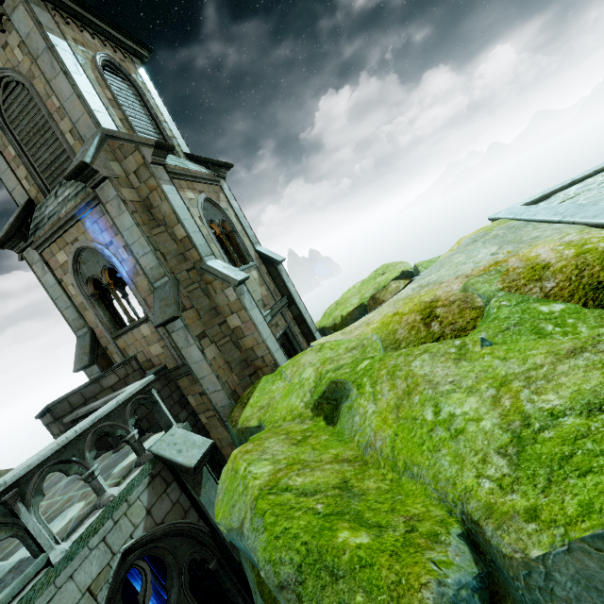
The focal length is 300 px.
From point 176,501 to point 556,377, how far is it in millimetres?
6531

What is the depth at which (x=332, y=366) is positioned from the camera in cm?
623

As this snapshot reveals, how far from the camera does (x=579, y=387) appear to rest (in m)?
2.64

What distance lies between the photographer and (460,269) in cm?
646

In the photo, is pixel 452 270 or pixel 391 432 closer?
pixel 391 432

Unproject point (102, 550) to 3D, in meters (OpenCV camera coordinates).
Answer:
(-3.02, 3.76, 4.57)

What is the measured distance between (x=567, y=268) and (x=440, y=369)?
264 centimetres

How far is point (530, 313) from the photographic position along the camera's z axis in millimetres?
4305

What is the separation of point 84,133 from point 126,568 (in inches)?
450

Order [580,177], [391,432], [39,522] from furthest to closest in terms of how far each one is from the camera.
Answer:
[580,177], [39,522], [391,432]

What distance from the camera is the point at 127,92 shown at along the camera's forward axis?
38.2 feet

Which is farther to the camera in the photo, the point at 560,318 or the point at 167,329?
the point at 167,329

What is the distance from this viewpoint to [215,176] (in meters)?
13.1

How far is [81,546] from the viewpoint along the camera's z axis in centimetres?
438

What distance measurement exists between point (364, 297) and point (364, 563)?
40.4ft

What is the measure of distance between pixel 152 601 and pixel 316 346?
7.34 metres

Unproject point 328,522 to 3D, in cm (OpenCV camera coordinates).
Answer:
(26, 209, 287)

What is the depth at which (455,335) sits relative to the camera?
16.5 ft

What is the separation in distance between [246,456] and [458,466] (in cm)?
320

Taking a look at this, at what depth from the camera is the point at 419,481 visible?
125 inches

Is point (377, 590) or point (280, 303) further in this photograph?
point (280, 303)

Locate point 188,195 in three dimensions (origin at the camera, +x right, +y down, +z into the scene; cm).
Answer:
(-400, -373, 1061)

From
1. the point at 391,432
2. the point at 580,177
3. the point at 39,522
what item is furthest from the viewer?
the point at 580,177
